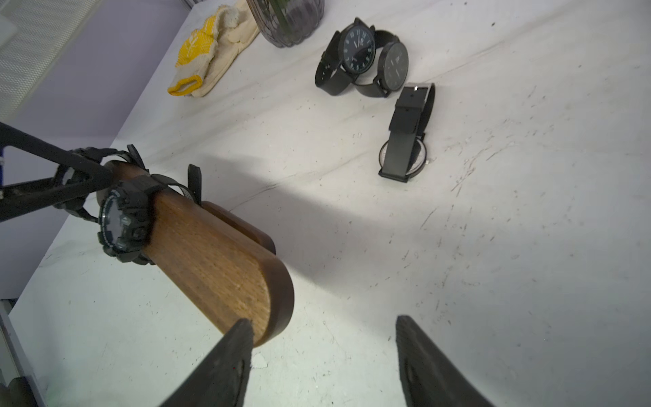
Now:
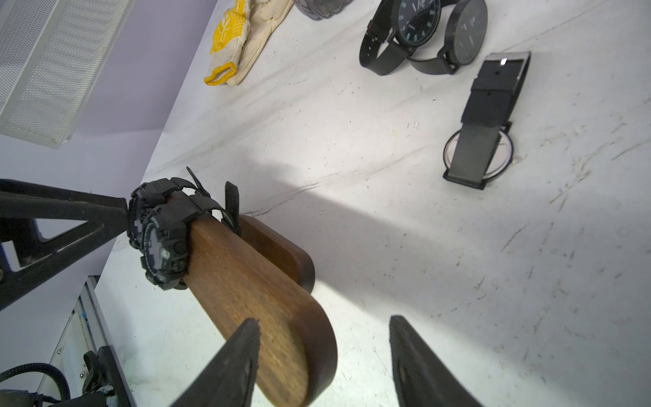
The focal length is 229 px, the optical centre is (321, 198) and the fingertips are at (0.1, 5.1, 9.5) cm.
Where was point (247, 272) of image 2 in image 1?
[218, 235]
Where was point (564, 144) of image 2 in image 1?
[459, 149]
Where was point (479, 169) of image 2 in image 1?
[403, 167]
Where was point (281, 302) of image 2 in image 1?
[249, 255]
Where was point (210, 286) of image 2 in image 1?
[177, 252]
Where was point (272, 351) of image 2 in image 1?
[238, 298]
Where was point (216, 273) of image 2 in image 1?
[184, 240]
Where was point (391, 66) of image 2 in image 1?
[339, 88]
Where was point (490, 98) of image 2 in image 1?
[407, 113]
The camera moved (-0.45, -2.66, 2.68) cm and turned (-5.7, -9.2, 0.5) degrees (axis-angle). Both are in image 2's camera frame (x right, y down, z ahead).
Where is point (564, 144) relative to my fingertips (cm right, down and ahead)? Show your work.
Same point in image 1: (459, 149)
Lens distortion: small
With the camera's turn undone = (459, 149) rotated by (5.7, 9.2, -0.5) degrees = (520, 115)
Parallax in x = 520 - 564 = -44 px
Pixels from centre = 520 - 321 = 199 px
Depth = (focal length * move right - pixels from centre * move ahead) / parallax = (229 * (-0.45) - 199 * 2.68) / (-44) = (-103.05 - 533.32) / (-44) = -636.37 / (-44) = 14.5 cm
Right of the camera ~ 15.5 cm
Down from the camera ~ -3.2 cm
From the fingertips = (right, down, depth) - fingertips = (15.5, -3.2, 14.5) - (0.1, 5.1, 9.5) = (15.4, -8.3, 5.0) cm
Between the fingers? no
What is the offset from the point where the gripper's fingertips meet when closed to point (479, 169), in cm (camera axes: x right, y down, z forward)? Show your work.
Same point in image 1: (403, 167)
Lens distortion: small
With the camera's turn undone = (403, 167) rotated by (5.7, 9.2, -0.5) degrees = (449, 139)
Parallax in x = 449 - 479 = -30 px
Pixels from centre = 449 - 321 = 128 px
Depth = (focal length * move right - pixels from centre * move ahead) / parallax = (229 * (-0.45) - 128 * 2.68) / (-30) = (-103.05 - 343.04) / (-30) = -446.09 / (-30) = 14.9 cm
Right of the camera ~ 10.4 cm
Down from the camera ~ -1.7 cm
From the fingertips = (right, down, depth) - fingertips = (10.4, -1.7, 14.9) - (0.1, 5.1, 9.5) = (10.3, -6.8, 5.4) cm
Between the fingers? no
